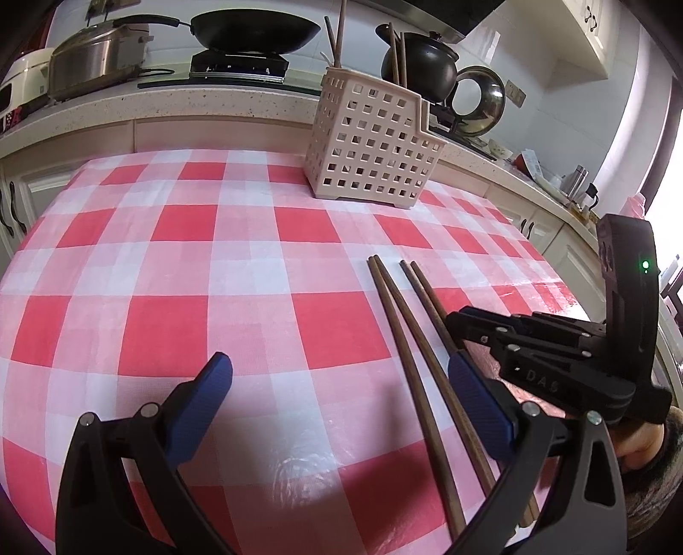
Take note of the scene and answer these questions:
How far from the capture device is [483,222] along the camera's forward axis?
421mm

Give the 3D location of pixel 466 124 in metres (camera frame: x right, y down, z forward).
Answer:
(0.452, -0.563, 0.746)

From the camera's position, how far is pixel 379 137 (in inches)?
9.79

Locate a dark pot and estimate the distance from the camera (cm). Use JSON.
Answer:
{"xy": [422, 64], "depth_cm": 47.1}

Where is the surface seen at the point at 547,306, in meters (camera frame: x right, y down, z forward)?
(0.293, 0.036, 0.287)

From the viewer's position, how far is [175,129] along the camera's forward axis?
28.0cm

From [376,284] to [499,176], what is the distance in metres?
0.505

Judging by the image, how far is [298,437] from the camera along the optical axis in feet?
0.375

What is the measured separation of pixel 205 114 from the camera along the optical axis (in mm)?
271

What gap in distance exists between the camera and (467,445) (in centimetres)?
12.8

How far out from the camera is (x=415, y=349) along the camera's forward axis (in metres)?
0.175

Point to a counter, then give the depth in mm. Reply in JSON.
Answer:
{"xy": [213, 102], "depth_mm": 263}

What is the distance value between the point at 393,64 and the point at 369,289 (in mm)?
292

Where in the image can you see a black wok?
(255, 30)

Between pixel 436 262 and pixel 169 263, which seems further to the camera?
pixel 436 262

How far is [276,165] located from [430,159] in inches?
8.00

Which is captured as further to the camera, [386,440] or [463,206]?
[463,206]

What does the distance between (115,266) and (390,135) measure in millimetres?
288

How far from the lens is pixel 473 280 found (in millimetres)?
264

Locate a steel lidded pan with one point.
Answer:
(94, 56)

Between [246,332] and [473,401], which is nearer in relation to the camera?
[473,401]
